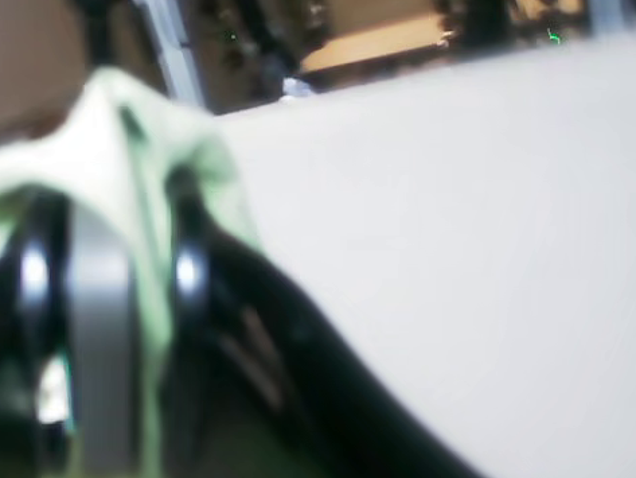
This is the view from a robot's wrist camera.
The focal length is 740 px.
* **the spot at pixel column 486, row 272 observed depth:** 20.3 inches
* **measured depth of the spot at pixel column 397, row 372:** 21.8 inches
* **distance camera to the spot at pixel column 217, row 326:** 3.5 inches
